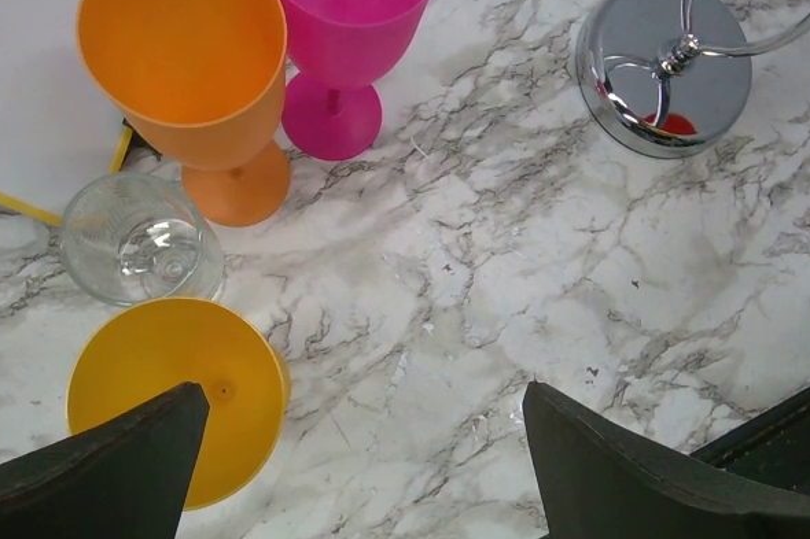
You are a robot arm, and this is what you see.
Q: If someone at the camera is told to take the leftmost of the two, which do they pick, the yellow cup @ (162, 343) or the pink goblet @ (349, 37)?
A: The yellow cup
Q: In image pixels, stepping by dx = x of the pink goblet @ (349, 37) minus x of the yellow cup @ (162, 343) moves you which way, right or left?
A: Right
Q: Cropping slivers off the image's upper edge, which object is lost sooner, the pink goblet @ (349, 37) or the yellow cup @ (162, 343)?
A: The pink goblet
